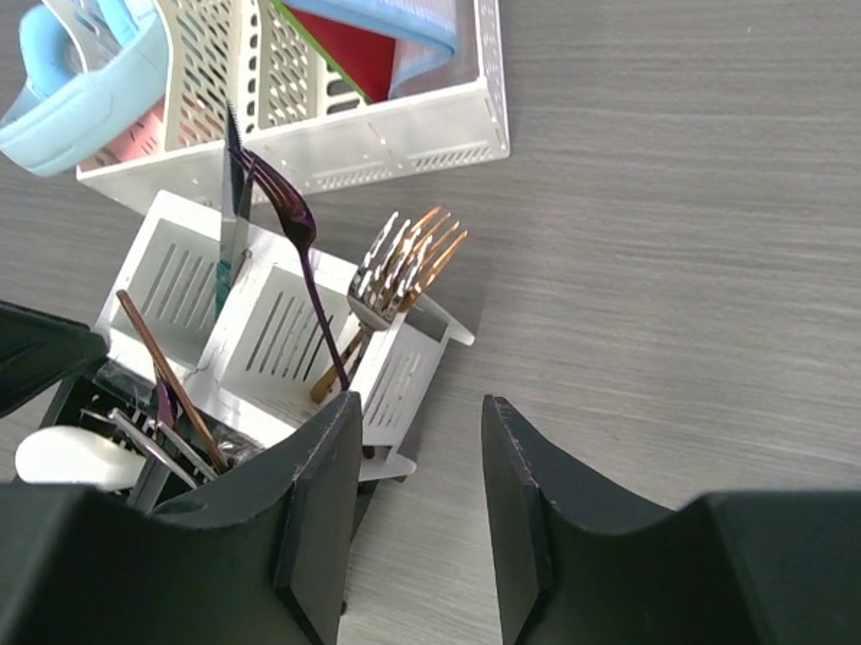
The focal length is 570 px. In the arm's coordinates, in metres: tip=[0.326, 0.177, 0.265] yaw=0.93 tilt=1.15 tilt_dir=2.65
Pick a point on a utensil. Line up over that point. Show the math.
Utensil: pixel (165, 374)
Spot straight below the gripper: (541, 452)
Error right in the image ≈ -0.174 m
Error up in the image ≈ 0.034 m
Image right, in the arm's axes = (cos(yaw), sin(yaw)) = (cos(0.93), sin(0.93)) = (0.598, 0.802)
Image up, in the arm's axes = (-sin(yaw), cos(yaw)) = (-0.802, 0.598)
Move = error right · image right + error up · image up = -0.174 · (0.598, 0.802) + 0.034 · (-0.802, 0.598) = (-0.131, -0.119) m
Target = tip + move = (0.326, 0.177) + (-0.131, -0.119) = (0.195, 0.058) m
Distance to move = √((-0.131)² + (-0.119)²) = 0.177 m
Lined up before moving (within 0.02 m)? 0.177 ≥ 0.02, so no
